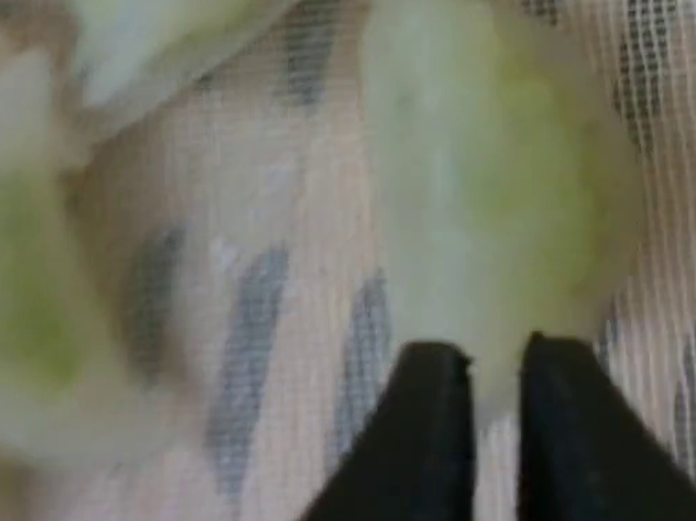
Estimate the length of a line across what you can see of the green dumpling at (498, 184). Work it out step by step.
True size ~ 2.9 cm
Endpoints: (375, 201), (636, 167)
Size in pixels = sqrt((636 - 375)**2 + (201 - 167)**2) = 263 px
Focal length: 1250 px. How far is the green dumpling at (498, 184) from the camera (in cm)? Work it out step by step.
Distance = focal length * true size / size in pixels = 1250 * 2.9 / 263 = 13.8 cm
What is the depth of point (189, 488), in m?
0.144
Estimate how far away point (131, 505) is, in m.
0.144
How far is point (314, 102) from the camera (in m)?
0.144
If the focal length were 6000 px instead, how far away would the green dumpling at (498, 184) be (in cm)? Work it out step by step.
Distance = focal length * true size / size in pixels = 6000 * 2.9 / 263 = 66.2 cm
